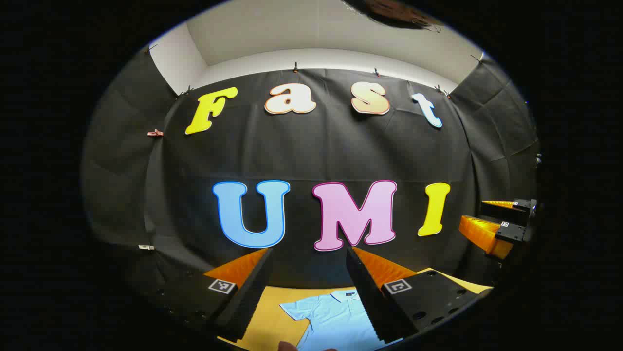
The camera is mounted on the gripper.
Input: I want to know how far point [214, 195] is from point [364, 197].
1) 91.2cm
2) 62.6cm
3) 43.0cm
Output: 2
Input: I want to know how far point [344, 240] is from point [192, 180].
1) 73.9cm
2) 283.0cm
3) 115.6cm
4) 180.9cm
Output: 1
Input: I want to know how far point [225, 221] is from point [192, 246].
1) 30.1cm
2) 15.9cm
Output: 1
